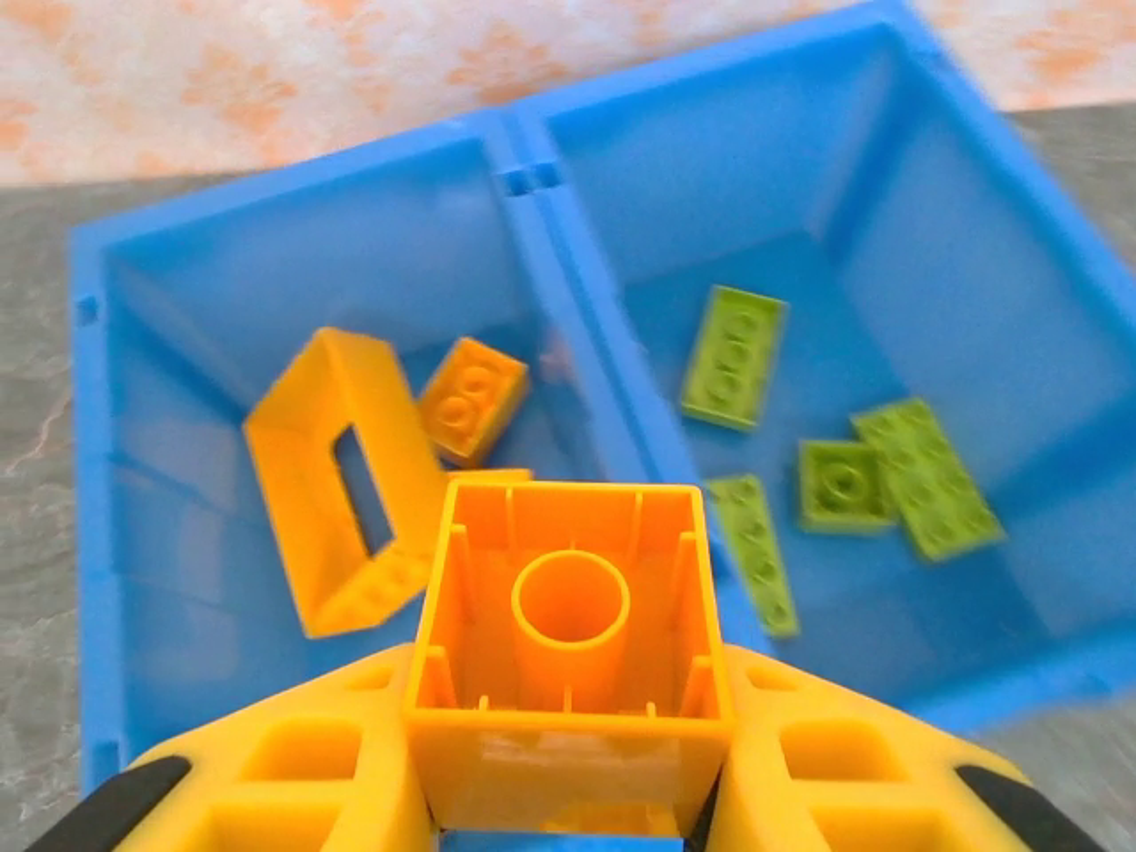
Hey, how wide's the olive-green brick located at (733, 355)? 3.3 centimeters
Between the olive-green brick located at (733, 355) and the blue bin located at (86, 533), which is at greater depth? the olive-green brick
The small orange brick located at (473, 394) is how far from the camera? 29.2 centimeters
